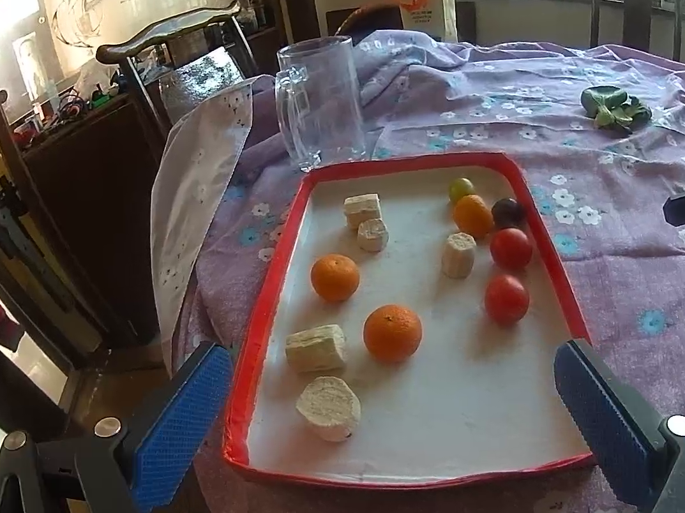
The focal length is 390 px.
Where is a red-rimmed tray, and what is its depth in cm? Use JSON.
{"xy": [474, 408], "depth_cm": 20.8}
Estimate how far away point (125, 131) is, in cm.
92.0
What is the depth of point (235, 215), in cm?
40.8
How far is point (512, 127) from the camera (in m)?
0.488
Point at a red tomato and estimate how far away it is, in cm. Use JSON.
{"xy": [506, 299], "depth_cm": 23.9}
